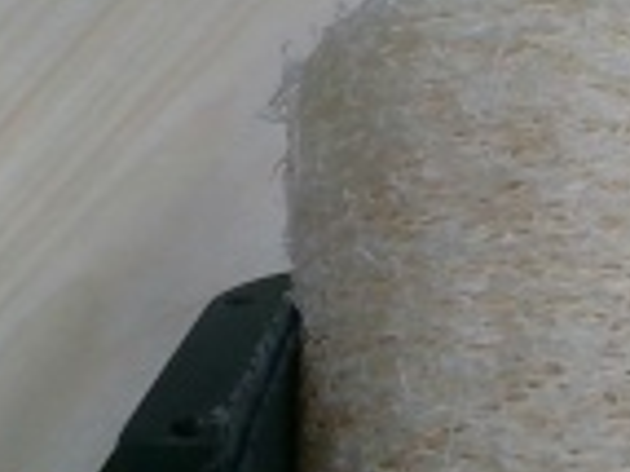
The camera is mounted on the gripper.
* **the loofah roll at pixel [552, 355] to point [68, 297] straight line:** 12.1 cm.
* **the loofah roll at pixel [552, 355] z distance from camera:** 6.0 cm.
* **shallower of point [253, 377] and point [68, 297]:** Point [253, 377].
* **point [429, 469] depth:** 6.2 cm.
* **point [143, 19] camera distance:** 18.8 cm.
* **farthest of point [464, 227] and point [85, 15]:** Point [85, 15].
